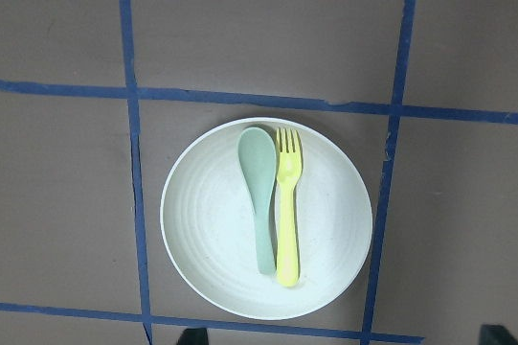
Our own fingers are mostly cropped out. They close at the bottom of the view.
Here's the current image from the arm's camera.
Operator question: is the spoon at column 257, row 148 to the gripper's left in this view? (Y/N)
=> Y
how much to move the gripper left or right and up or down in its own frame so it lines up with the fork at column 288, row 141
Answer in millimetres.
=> Left 37 mm and up 65 mm
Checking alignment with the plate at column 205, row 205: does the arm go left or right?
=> Left
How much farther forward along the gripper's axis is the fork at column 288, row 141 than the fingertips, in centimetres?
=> About 26.1 cm
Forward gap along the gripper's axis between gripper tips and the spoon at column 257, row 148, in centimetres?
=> About 25.9 cm
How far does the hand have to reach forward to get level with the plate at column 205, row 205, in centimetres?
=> About 28.8 cm
